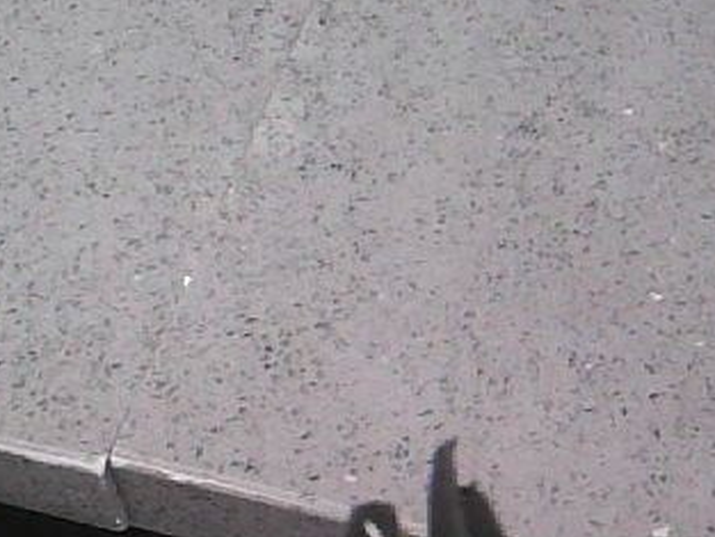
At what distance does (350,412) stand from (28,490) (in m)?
0.09

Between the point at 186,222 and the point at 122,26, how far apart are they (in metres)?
0.09

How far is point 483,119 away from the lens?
362 mm

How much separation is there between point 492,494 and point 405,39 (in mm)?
168

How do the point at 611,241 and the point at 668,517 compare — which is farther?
the point at 611,241

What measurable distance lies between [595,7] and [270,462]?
0.20 m

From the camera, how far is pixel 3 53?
14.94 inches

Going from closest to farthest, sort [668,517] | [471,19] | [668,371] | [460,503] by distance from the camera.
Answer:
1. [460,503]
2. [668,517]
3. [668,371]
4. [471,19]

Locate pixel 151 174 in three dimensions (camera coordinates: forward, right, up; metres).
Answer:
(0.348, -0.063, 0.029)

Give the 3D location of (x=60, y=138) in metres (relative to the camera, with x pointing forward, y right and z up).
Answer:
(0.357, -0.093, 0.041)

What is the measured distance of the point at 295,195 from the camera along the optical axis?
1.124ft

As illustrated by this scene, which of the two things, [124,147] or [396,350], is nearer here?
[396,350]

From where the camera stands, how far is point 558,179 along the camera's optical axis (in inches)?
13.67

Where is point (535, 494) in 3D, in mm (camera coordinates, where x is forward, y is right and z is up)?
(285, 45, -58)

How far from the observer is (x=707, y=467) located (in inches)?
11.42

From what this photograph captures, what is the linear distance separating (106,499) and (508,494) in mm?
106

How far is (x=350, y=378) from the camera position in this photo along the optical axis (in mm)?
305

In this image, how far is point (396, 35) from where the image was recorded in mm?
384

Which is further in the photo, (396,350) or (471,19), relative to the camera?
(471,19)

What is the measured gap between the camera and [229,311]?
31.8cm

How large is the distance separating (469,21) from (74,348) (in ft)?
0.58

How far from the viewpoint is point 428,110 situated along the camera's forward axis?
1.192 feet

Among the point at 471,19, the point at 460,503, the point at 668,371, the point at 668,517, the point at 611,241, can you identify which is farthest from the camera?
the point at 471,19
